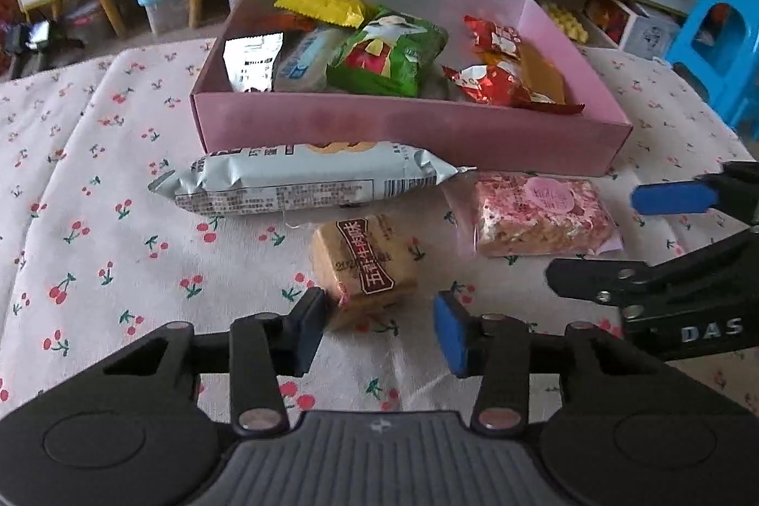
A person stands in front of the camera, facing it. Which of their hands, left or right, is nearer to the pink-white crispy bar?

left

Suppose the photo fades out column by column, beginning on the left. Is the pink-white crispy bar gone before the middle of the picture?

no

